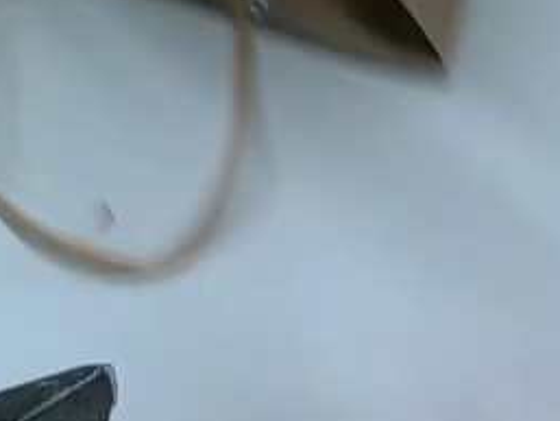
Depth of point (x=297, y=44) from the viewer? Report lengths in inches. Reply in plain English.
=> Depth: 10.3 inches.
how far away is point (x=29, y=284) from the camera in this shot
Report lengths in inches. Reply in plain English.
=> Roughly 9.0 inches from the viewpoint.
Find the distance between point (x=171, y=289) and the camera. Report lengths in inches. Reply in plain English.
=> Its depth is about 9.1 inches.
